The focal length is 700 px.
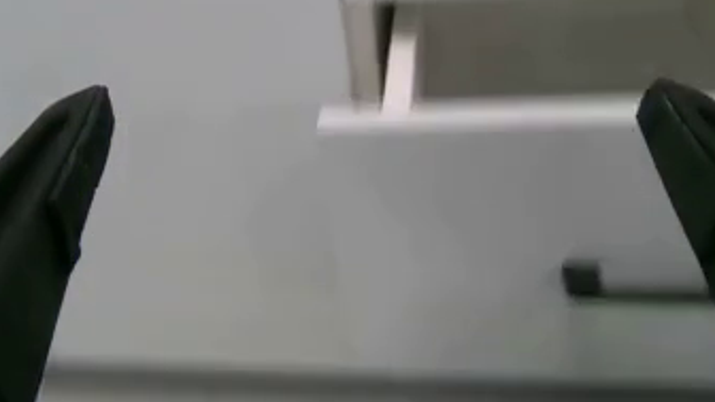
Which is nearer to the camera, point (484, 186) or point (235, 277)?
point (484, 186)

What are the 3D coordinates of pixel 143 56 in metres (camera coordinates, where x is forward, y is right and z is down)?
(0.520, -0.164, -0.111)

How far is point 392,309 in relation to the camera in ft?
1.478

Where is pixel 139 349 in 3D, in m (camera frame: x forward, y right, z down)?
(0.743, -0.233, 0.158)

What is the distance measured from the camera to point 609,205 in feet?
1.259

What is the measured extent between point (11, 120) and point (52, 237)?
53.0 centimetres

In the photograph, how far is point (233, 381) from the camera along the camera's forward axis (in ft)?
2.764

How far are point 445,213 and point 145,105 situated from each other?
279mm

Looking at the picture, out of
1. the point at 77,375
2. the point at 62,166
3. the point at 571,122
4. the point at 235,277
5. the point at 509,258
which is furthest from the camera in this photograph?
the point at 77,375

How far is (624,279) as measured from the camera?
0.419 metres

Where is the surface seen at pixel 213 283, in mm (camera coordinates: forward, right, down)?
(671, -139, 79)

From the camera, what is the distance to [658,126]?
129mm

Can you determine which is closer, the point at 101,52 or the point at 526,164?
the point at 526,164

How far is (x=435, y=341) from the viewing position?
0.467m

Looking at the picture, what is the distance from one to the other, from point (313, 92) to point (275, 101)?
32mm

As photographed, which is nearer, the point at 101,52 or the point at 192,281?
the point at 101,52

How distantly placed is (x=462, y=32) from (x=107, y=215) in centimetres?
37.6

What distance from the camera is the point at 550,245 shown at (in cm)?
40.7

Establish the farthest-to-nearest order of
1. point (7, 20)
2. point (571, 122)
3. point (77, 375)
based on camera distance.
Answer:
1. point (77, 375)
2. point (7, 20)
3. point (571, 122)

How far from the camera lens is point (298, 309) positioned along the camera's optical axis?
2.246 feet

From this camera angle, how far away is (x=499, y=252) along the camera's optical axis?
413mm

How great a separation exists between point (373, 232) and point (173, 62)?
0.224 m

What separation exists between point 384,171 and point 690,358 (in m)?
0.241
